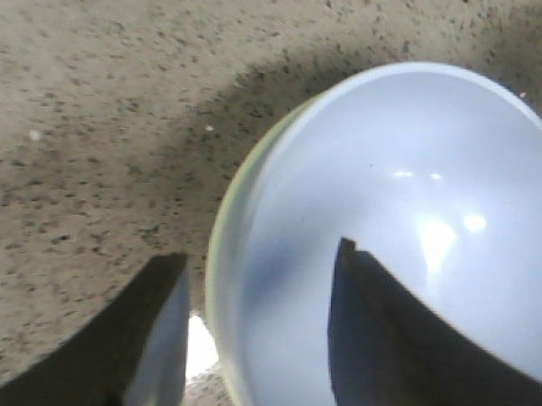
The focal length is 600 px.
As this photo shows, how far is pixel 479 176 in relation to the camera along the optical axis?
0.724 feet

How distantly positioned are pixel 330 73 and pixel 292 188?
5.3 cm

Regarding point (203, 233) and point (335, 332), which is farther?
point (203, 233)

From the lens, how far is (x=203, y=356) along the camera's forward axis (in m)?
0.231

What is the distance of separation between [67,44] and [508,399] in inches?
7.79

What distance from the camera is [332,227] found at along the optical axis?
23.5cm

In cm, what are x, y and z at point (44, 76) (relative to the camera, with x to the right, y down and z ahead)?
(-8.4, -4.7, 21.8)

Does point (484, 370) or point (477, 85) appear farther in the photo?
point (477, 85)

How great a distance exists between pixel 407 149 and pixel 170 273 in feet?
0.456

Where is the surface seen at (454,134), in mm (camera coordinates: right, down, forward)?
(64, -24, 209)

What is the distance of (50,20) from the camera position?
0.716ft

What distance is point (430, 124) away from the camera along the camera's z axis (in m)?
0.207

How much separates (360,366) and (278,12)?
16.9cm

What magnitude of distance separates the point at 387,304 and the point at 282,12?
0.547 feet

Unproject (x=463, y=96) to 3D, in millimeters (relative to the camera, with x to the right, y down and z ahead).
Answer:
(60, -33, 185)

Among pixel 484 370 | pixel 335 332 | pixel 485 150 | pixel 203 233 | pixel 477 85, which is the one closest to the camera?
pixel 484 370

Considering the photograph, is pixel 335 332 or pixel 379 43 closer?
pixel 335 332

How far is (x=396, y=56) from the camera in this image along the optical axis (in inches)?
9.70

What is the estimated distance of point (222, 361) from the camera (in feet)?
0.571

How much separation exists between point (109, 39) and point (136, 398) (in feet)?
0.571

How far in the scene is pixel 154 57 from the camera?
0.226 m

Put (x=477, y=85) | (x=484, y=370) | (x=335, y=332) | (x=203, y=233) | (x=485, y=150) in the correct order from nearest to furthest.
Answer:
(x=484, y=370) → (x=335, y=332) → (x=477, y=85) → (x=485, y=150) → (x=203, y=233)

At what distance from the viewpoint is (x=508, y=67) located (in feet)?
0.843
